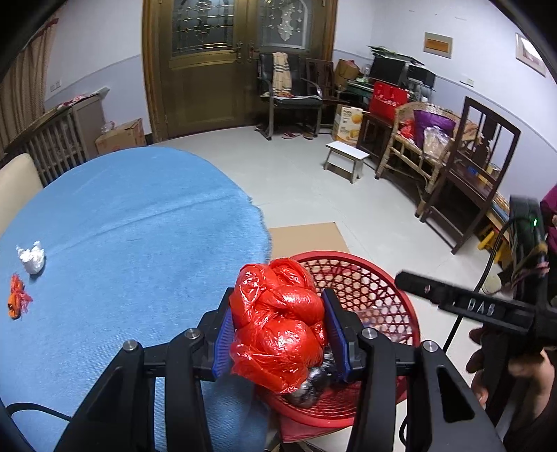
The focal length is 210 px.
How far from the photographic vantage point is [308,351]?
0.086 meters

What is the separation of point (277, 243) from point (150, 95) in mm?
2389

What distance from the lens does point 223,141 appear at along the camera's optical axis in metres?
2.026

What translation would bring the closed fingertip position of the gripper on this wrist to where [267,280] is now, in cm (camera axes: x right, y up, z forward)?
(-0.4, 1.4, -2.6)

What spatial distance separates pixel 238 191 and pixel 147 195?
0.164 metres

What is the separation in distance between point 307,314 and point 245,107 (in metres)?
2.713

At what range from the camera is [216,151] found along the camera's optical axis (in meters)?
1.851

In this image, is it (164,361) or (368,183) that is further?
(368,183)

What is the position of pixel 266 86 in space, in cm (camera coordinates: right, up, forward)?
(-11.4, 164.3, 188.4)

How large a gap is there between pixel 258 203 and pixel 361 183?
85.0cm

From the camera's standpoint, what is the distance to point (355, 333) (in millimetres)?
77

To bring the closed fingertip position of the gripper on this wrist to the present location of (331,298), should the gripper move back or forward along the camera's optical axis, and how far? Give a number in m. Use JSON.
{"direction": "back", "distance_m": 0.027}

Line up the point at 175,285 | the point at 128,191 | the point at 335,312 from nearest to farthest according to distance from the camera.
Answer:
the point at 335,312 < the point at 175,285 < the point at 128,191

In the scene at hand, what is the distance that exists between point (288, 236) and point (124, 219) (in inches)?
13.85

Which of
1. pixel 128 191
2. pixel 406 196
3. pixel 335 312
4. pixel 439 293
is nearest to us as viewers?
pixel 335 312

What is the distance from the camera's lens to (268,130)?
1973mm

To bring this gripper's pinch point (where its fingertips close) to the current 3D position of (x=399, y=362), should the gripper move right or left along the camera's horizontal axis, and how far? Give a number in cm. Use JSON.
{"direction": "right", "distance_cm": 4.6}

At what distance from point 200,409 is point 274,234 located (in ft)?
1.512

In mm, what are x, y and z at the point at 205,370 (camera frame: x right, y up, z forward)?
(-24, -45, 60)

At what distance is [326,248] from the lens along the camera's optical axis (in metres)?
0.490

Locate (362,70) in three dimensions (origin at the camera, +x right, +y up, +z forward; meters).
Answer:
(1.075, 2.108, 1.891)

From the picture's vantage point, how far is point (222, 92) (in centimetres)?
199.3

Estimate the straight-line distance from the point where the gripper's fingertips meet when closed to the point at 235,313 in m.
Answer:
0.041

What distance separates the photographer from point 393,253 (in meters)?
1.077

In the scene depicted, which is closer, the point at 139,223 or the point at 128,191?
the point at 139,223

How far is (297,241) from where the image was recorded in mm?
494
